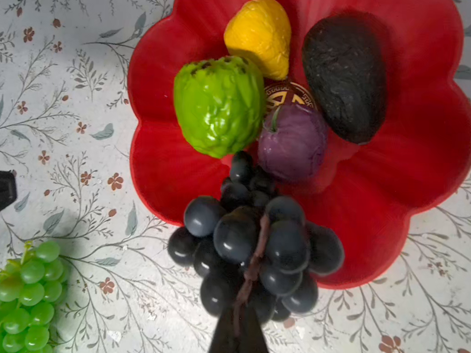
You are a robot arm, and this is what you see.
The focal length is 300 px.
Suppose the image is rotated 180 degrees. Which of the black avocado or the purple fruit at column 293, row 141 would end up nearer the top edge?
The purple fruit.
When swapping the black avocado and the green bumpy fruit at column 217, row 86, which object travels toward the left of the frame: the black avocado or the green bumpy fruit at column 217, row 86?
The black avocado.
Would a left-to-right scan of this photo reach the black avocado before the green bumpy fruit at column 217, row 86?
No.
